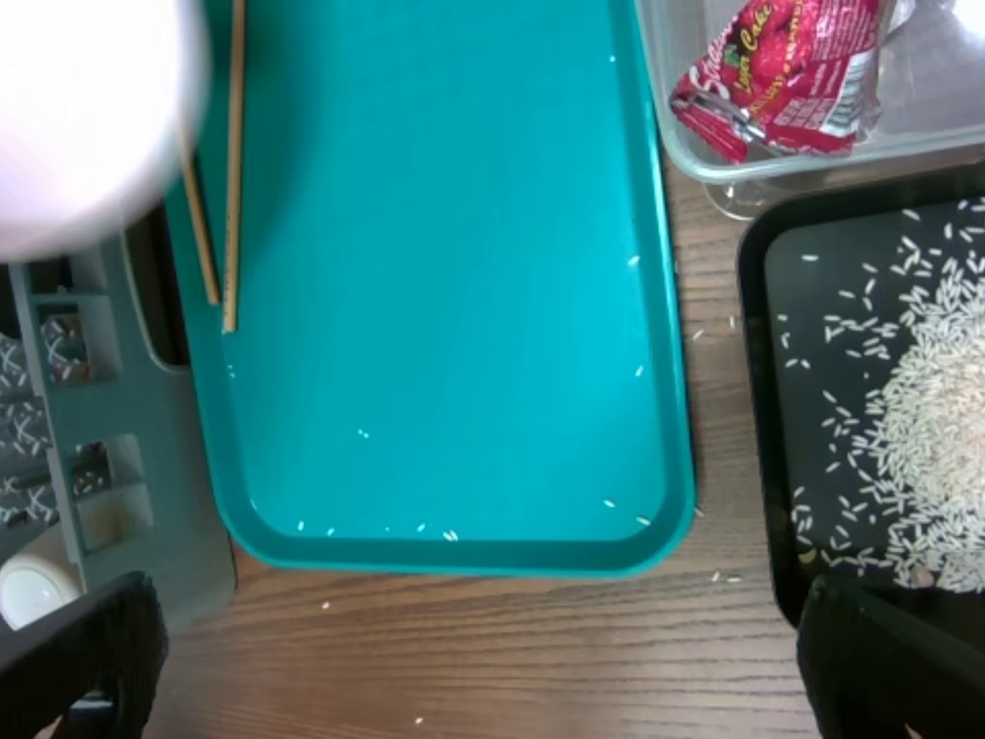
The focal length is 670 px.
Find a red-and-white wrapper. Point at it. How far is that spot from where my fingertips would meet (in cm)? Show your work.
Where the fingertips would meet: pixel (477, 611), depth ≈ 9.5 cm
Red-and-white wrapper: pixel (778, 91), depth ≈ 21.5 cm
Ahead = object depth - fingertip depth = 21.5 - 9.5 = 12.0 cm
Right of the fingertips ≈ 9.7 cm
Down from the fingertips ≈ -12.4 cm
Total distance = √(ahead² + right² + down²) = √(12.0² + 9.7² + (-12.4)²) = 19.8 cm
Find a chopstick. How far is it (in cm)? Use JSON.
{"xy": [234, 171], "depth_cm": 40.5}
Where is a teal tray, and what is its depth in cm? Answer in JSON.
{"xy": [440, 386], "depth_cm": 37.3}
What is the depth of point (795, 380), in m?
0.30
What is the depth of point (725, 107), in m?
0.20
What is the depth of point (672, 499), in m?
0.33
